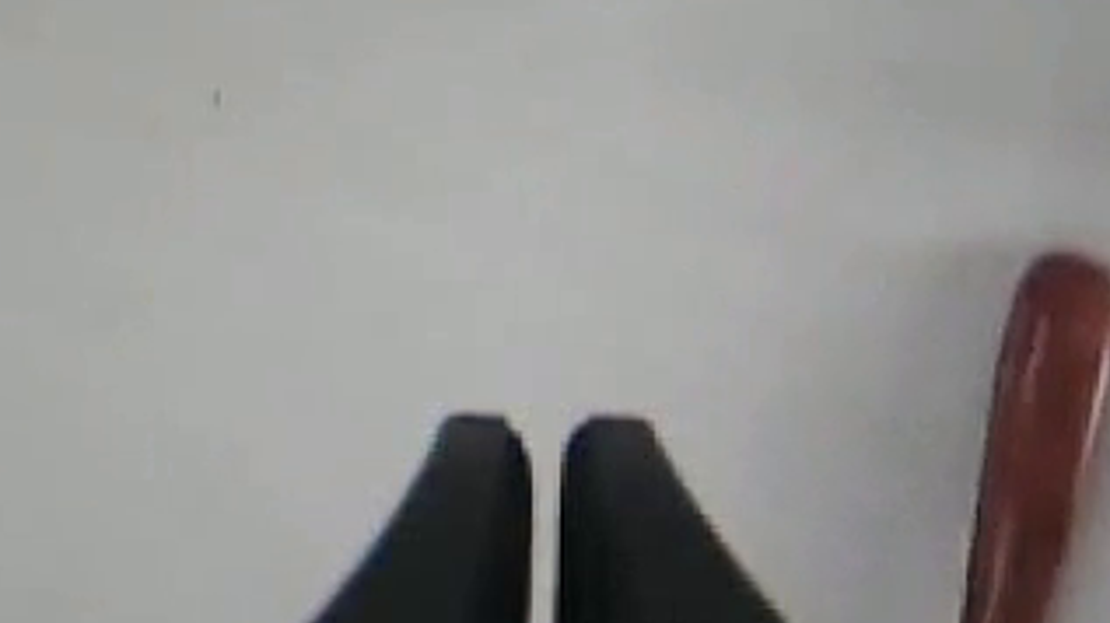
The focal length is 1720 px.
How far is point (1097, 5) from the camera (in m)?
0.259
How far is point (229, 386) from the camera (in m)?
0.296
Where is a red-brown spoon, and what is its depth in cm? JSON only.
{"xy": [1052, 372], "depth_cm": 25.4}
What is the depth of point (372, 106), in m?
0.291
